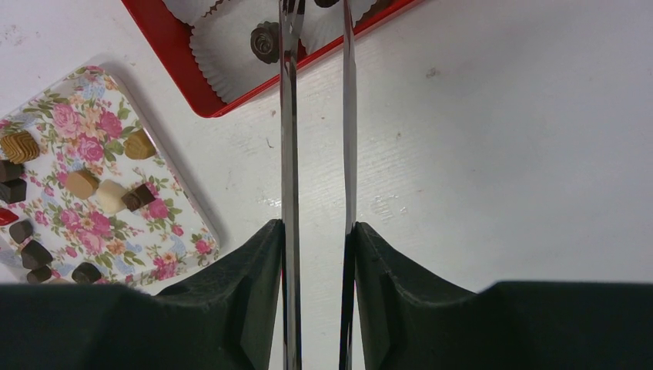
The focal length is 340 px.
[request] A puck slides from the flower-patterned tray near [143, 246] horizontally toward the left border of the image. Will it go over the image's central vertical line?
[reply] no
[request] Which way must the camera pan, right or left, for the flower-patterned tray near [143, 246] to arrive at the middle of the frame?
[reply] left
